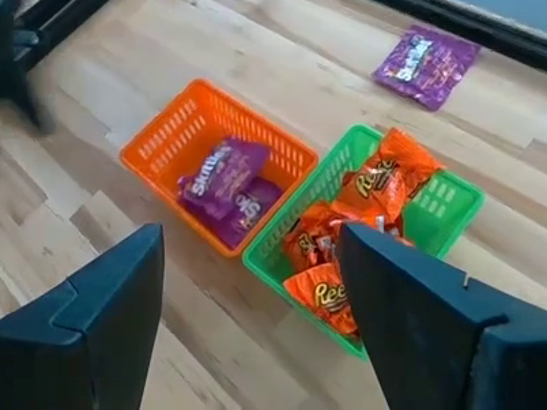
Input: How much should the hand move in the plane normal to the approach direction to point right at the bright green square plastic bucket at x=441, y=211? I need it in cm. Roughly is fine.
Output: Right by 17 cm / down by 11 cm.
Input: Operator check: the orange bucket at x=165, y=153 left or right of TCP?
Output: Left.
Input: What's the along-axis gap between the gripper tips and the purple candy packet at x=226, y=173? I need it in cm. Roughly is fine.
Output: About 28 cm.
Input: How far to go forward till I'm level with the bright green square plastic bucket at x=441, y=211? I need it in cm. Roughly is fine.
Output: About 23 cm.
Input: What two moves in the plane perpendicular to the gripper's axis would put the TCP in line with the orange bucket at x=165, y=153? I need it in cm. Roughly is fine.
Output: Left by 7 cm / down by 9 cm.
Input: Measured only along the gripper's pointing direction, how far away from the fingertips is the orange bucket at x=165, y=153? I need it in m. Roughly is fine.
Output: About 0.33 m.
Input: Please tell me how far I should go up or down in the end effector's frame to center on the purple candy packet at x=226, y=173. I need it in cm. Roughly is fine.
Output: Down by 9 cm.
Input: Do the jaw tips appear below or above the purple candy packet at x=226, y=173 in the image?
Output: Below.
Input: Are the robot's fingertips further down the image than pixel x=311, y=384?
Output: No.
